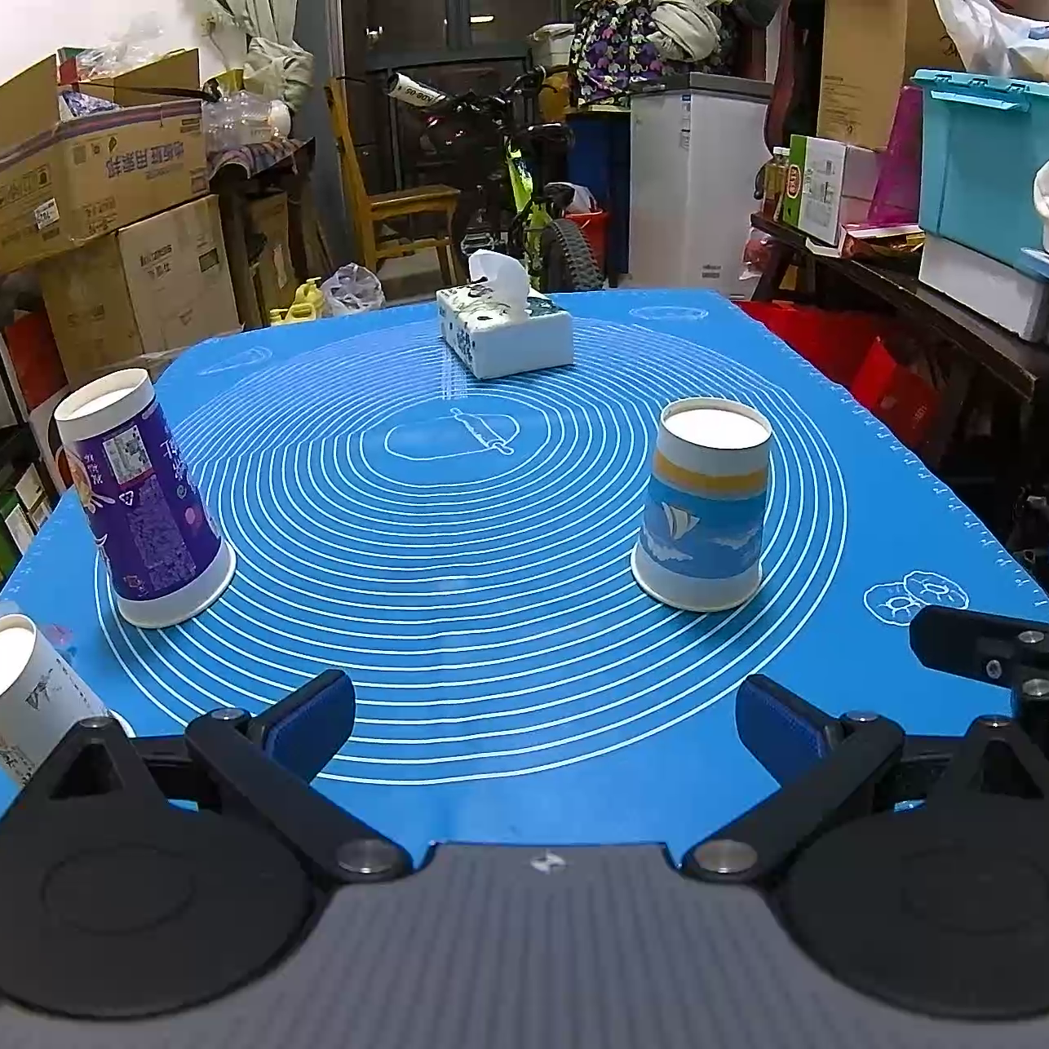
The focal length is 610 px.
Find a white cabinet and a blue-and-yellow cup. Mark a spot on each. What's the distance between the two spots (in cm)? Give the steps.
White cabinet: pixel (692, 188), depth ~ 135.8 cm
Blue-and-yellow cup: pixel (704, 506), depth ~ 25.4 cm
Offset across the image ~ 92.0 cm
Depth offset = 135.8 - 25.4 = 110.4 cm
Total distance = sqrt(offset across the image**2 + depth offset**2) = sqrt(92.0**2 + 110.4**2) = 143.7 cm
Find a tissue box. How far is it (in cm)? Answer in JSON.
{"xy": [506, 327], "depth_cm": 47.1}
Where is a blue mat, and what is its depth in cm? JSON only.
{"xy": [467, 572], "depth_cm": 30.7}
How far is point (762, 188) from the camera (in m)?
1.240
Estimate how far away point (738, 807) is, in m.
0.200
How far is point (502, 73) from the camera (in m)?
2.361
